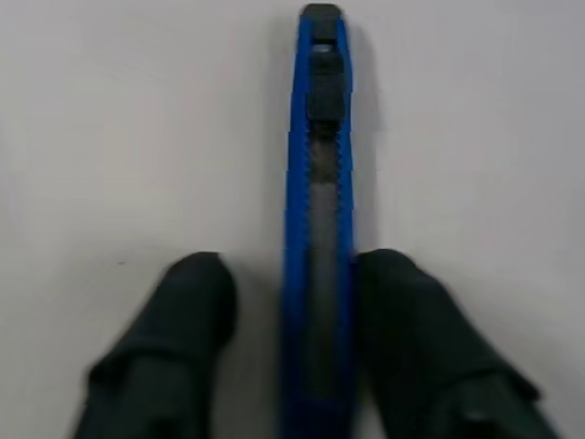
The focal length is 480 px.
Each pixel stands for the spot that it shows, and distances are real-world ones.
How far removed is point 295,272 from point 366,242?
0.017 metres

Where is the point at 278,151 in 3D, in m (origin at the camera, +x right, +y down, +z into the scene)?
(-0.004, -0.017, 0.121)

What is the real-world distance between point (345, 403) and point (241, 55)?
0.317 feet

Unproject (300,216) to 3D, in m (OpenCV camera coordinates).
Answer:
(0.002, -0.001, 0.114)

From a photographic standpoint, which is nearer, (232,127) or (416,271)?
(416,271)

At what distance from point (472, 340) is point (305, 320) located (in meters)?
0.035

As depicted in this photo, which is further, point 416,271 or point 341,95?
point 341,95

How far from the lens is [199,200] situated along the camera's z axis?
0.380 feet

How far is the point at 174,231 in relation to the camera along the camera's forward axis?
0.367 ft

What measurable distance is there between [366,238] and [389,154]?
26 mm

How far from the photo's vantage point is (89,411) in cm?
6.5

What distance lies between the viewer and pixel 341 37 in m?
0.140

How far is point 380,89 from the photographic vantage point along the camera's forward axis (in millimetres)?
131

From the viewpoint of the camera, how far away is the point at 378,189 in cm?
11.6

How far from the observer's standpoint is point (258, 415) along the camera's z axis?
8.8cm

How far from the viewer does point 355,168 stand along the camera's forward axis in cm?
11.8
